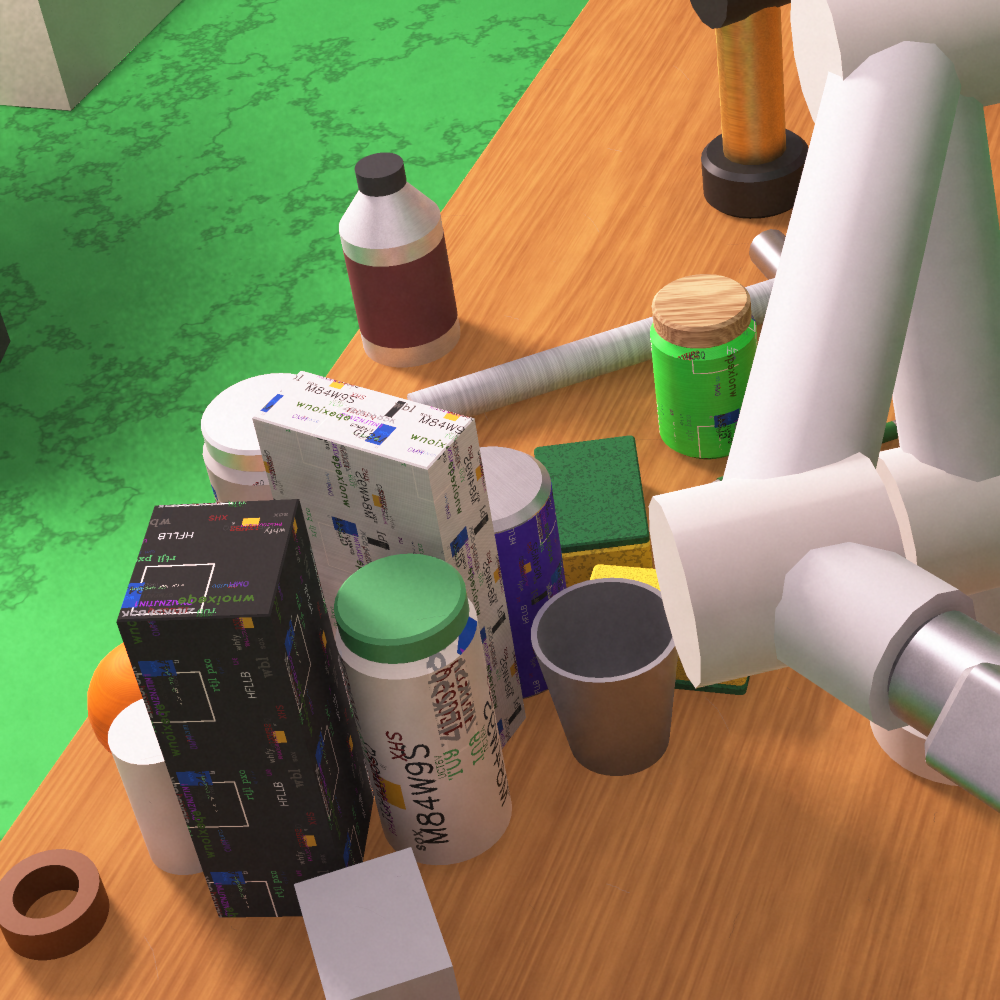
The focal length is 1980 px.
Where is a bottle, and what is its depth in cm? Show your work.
Position in the image: (398, 267)
Edges: (375, 153), (418, 365)
Span in the image = sqrt((418 - 375)**2 + (365 - 153)**2) = 216 px
Real span ~ 13.7 cm
Distance from the camera = focal length * real span / span in the image = 1980 * 13.7 / 216 = 125.6 cm
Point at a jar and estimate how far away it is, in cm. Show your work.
Position in the image: (423, 707)
Edges: (357, 726), (490, 692)
Span in the image = sqrt((490 - 357)**2 + (726 - 692)**2) = 137 px
Real span ~ 6.2 cm
Distance from the camera = focal length * real span / span in the image = 1980 * 6.2 / 137 = 89.6 cm
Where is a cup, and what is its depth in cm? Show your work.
Position in the image: (606, 646)
Edges: (586, 581), (639, 771)
Span in the image = sqrt((639 - 586)**2 + (771 - 581)**2) = 197 px
Real span ~ 9.7 cm
Distance from the camera = focal length * real span / span in the image = 1980 * 9.7 / 197 = 97.5 cm
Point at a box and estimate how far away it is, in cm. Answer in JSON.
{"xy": [247, 699], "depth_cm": 83.5}
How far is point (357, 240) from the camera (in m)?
1.207
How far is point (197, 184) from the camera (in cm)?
282.3
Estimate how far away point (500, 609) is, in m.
0.954
